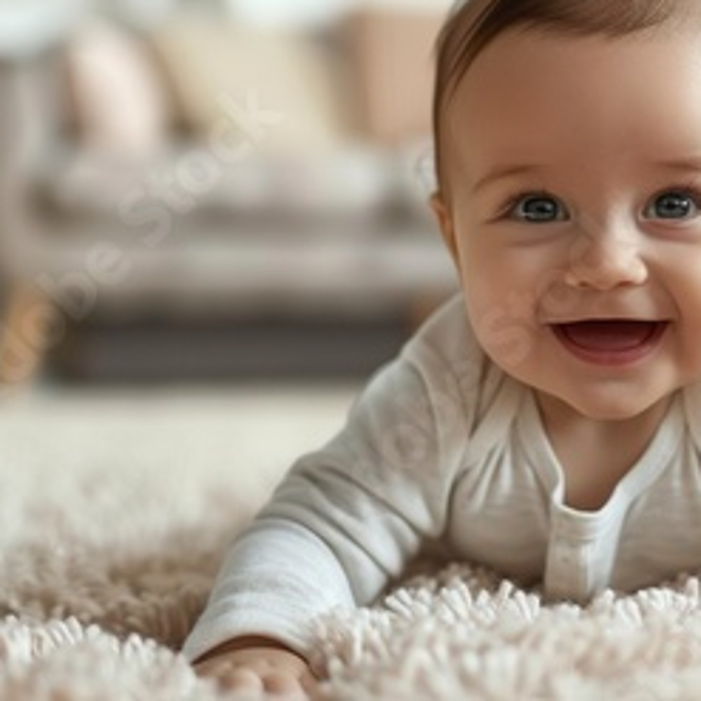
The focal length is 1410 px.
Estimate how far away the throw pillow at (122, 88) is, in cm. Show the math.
Opposite edges: (111, 23), (111, 154)
Physical size ≈ 22.4 cm
Apparent size = 154 - 23 = 131 px
Distance from the camera = focal length · physical size / apparent size = 1410 · 22.4 / 131 = 241.1 cm
